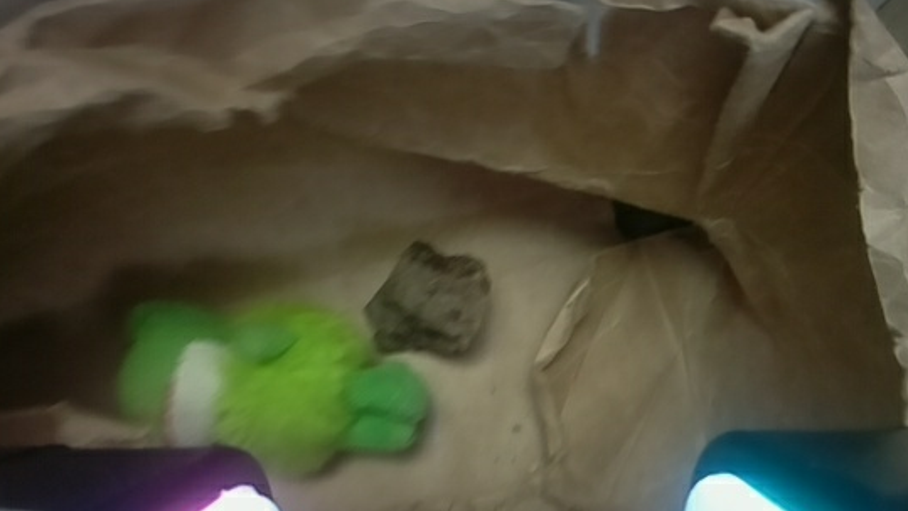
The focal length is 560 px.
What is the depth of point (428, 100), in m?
0.12
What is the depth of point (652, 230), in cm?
17.3
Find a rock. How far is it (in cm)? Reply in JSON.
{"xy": [427, 299], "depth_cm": 14.5}
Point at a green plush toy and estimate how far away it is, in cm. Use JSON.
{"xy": [285, 381], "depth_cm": 13.2}
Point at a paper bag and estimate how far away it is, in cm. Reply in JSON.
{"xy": [763, 282], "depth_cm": 14.3}
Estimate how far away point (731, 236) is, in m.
0.14
